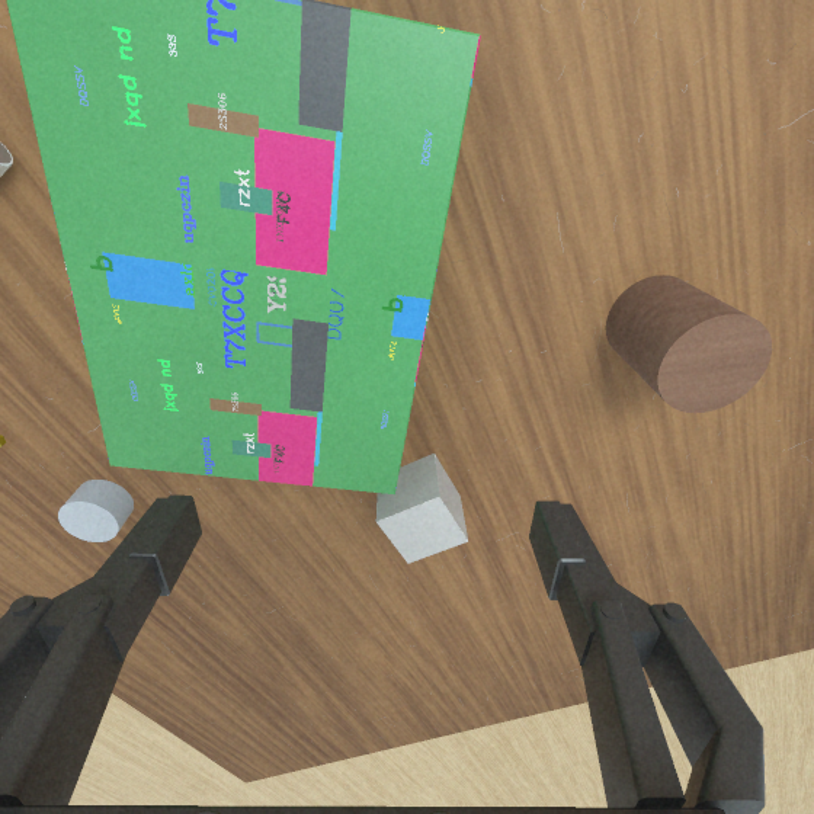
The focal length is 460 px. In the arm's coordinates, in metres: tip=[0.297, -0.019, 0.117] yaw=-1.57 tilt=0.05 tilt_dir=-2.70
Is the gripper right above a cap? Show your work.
Cap: at (96, 510)
Spot straight below the gripper: (377, 362)
Offset right in the picture: about -0.200 m
Offset up in the picture: about -0.130 m
Picture right, in the arm's axes = (cos(yaw), sin(yaw)) = (cos(-1.57), sin(-1.57)) = (0.001, -1.000)
Picture up, in the arm's axes = (-sin(yaw), cos(yaw)) = (1.000, 0.001)
Move = offset right * picture right + offset up * picture up = -0.200 * (0.001, -1.000) + (-0.130) * (1.000, 0.001) = (-0.130, 0.200) m
Goal = tip + move = (0.297, -0.019) + (-0.130, 0.200) = (0.167, 0.181) m
Distance to move = sqrt((-0.130)^2 + 0.200^2) = 0.239 m
Lined up (within 0.02 m)? 0.239 >= 0.02, so no
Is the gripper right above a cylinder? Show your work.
Cylinder: at (688, 343)
Spot straight below the gripper: (377, 362)
Offset right in the picture: about 0.151 m
Offset up in the picture: about 0.019 m
Picture right, in the arm's axes = (cos(yaw), sin(yaw)) = (cos(-1.57), sin(-1.57)) = (0.001, -1.000)
Picture up, in the arm's axes = (-sin(yaw), cos(yaw)) = (1.000, 0.001)
Move = offset right * picture right + offset up * picture up = 0.151 * (0.001, -1.000) + 0.019 * (1.000, 0.001) = (0.019, -0.151) m
Goal = tip + move = (0.297, -0.019) + (0.019, -0.151) = (0.316, -0.170) m
Distance to move = sqrt(0.019^2 + (-0.151)^2) = 0.152 m
Lined up (within 0.02 m)? 0.152 >= 0.02, so no
